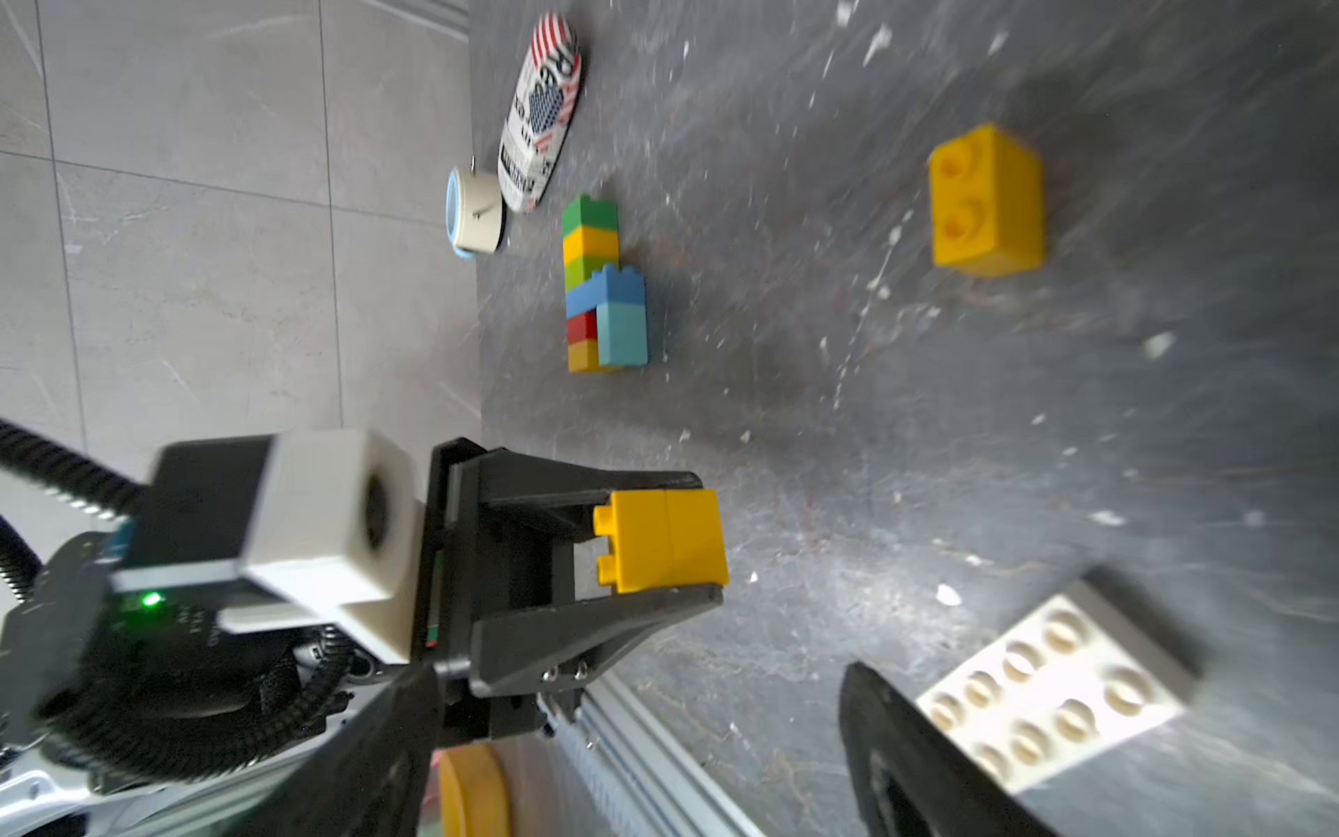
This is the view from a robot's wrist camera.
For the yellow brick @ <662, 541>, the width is 4 cm.
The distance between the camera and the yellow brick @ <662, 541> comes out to 16 cm.
